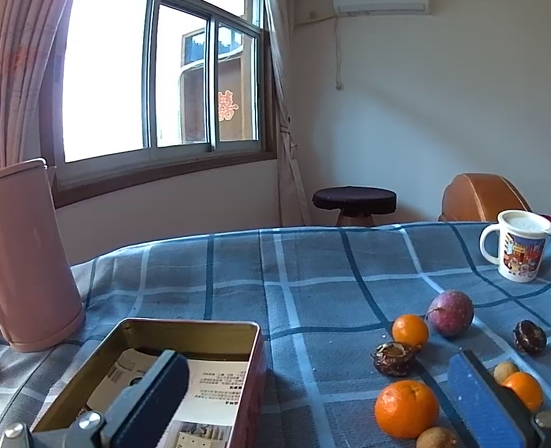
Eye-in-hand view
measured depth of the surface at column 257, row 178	2.26 meters
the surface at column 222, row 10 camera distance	1.73 meters
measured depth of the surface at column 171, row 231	1.53 meters
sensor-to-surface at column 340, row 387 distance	0.23 meters
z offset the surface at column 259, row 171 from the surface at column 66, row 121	1.27 meters
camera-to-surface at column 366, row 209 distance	2.07 meters
